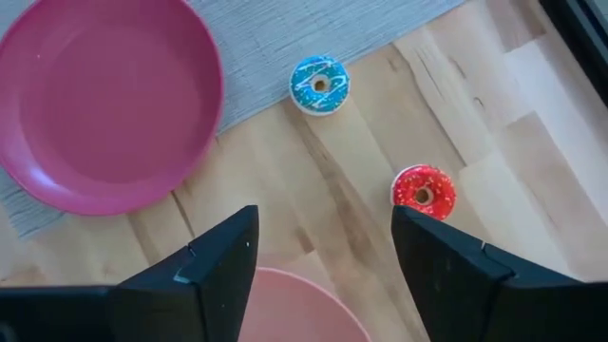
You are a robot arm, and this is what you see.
**Question:** Work out how far the red donut @ (424, 190) is from the camera's viewpoint.
**Answer:** 23.2 cm

**Question:** What depth does the camera see the blue donut @ (319, 85) at?
**Answer:** 24.9 cm

**Question:** How far back from the lens is the grey mat @ (284, 38)?
**Answer:** 27.3 cm

**Question:** How far is point (159, 171) from me, looking through this camera?
**Answer:** 25.7 cm

**Question:** What distance separates point (509, 31) from the camera?
**Answer:** 26.6 cm

**Question:** What is the depth value of point (126, 181)?
**Answer:** 25.7 cm

**Question:** What's the camera depth reading for point (330, 276)?
**Answer:** 25.4 cm

